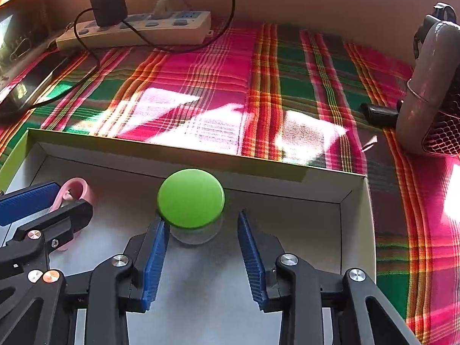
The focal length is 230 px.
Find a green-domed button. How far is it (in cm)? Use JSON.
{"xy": [191, 196], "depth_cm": 11.2}
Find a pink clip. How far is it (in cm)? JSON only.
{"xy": [75, 189], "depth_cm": 14.0}
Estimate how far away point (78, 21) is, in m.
0.406
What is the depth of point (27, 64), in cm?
33.2
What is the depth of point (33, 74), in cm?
26.2
